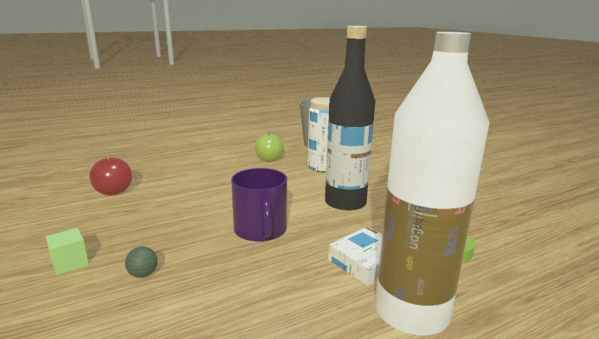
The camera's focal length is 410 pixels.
Operator: Does the mug at pixel (256, 202) lie farther from the camera than the bottle at pixel (431, 191)?
Robot: yes
Operator: Does the spot at pixel (272, 230) lie farther from the camera than the ball at pixel (141, 261)?
Robot: yes
Operator: Does the spot at pixel (223, 193) lie farther from the camera than the block at pixel (67, 250)?
Robot: yes
Operator: Does the spot at pixel (400, 80) lie farther from the camera than the spot at pixel (341, 65)?
Robot: no
Operator: Does the spot at pixel (322, 131) lie farther from the camera than the spot at pixel (494, 142)?
Robot: no
Operator: Please report the distance between the lens and the spot at pixel (583, 133).
Robot: 118.9 cm
Operator: Determine the distance from the block at pixel (67, 250) to the mug at pixel (256, 202).
Robot: 25.4 cm
Operator: How far from the ball at pixel (141, 261) is the bottle at pixel (431, 191)?
Robot: 35.9 cm
